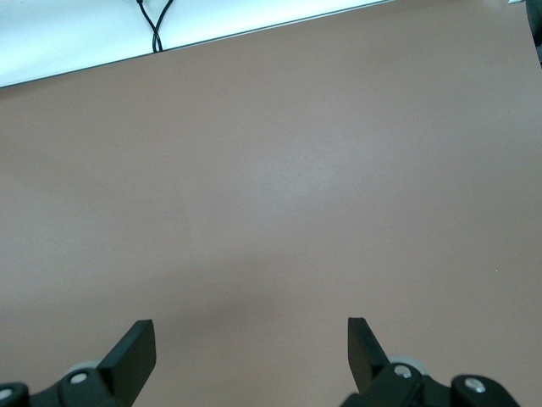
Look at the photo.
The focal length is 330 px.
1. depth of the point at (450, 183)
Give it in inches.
25.8
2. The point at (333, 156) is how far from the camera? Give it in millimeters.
654
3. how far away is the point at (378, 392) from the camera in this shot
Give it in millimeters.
94
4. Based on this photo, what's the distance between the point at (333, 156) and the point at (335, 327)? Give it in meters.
0.339
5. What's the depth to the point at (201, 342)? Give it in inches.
25.2
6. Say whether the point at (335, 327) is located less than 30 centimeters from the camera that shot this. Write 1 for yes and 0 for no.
0
